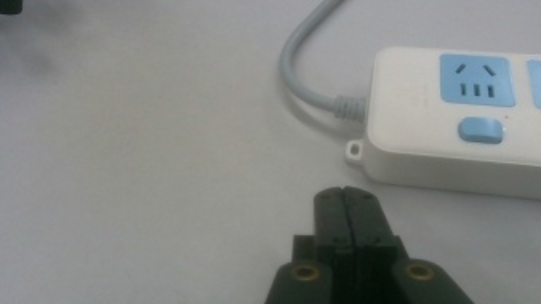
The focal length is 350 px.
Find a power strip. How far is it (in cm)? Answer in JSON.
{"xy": [508, 124], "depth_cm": 15.5}
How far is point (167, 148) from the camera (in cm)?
19.8
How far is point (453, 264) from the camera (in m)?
0.16
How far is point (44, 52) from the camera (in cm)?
24.3
